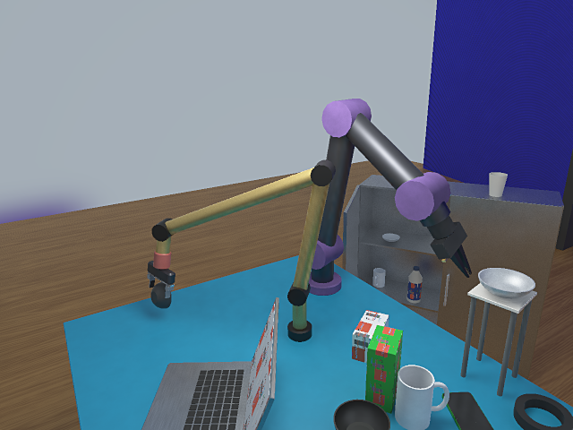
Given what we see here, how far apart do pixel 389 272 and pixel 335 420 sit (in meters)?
1.56

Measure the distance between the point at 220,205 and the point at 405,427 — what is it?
69.4 cm

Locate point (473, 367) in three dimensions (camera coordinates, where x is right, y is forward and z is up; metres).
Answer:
(0.477, 1.058, -0.390)

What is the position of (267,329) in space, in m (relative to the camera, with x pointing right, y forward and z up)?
(-0.046, 0.994, -0.274)

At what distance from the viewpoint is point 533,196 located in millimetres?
1787

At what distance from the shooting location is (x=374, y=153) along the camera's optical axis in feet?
3.65

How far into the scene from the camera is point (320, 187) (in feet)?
3.35

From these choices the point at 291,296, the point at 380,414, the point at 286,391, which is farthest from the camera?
the point at 291,296

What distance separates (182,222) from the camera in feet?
3.90

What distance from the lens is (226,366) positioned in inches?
42.07

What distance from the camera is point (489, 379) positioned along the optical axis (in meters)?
1.02

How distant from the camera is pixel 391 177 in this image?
1.08 m

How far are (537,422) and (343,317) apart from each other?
0.56 m

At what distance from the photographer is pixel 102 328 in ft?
4.15

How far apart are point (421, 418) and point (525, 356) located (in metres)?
1.34

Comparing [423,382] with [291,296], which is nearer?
[423,382]

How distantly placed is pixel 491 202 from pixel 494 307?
0.50 m

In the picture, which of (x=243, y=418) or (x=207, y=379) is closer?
(x=243, y=418)

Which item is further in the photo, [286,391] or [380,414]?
[286,391]

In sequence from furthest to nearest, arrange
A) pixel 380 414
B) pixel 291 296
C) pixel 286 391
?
pixel 291 296 > pixel 286 391 > pixel 380 414

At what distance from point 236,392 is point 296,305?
0.909 feet

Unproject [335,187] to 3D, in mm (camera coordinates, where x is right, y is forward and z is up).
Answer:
(151, 1279, 84)

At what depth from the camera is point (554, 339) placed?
7.593 ft
